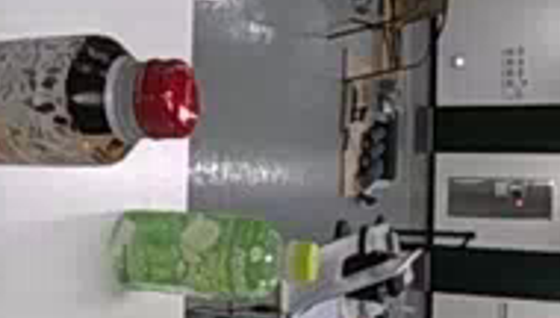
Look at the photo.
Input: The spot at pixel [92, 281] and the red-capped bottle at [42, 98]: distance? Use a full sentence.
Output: The 3D distance between the spot at pixel [92, 281] and the red-capped bottle at [42, 98] comes to 0.21 m.
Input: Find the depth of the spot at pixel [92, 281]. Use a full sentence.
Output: Relative to the camera, the spot at pixel [92, 281] sits at a depth of 0.45 m.
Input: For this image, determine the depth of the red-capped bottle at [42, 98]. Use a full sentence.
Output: The red-capped bottle at [42, 98] has a depth from the camera of 0.28 m.
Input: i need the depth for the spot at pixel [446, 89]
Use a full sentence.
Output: Relative to the camera, the spot at pixel [446, 89] sits at a depth of 8.89 m.
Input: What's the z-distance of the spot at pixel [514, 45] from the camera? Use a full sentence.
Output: The camera is separated from the spot at pixel [514, 45] by 8.57 m.
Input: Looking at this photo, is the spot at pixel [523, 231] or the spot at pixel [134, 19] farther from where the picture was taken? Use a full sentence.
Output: Between the spot at pixel [523, 231] and the spot at pixel [134, 19], the more distant from the lens is the spot at pixel [523, 231].
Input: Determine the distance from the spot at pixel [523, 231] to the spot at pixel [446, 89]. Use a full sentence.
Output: The spot at pixel [523, 231] and the spot at pixel [446, 89] sit about 2.16 m from each other.
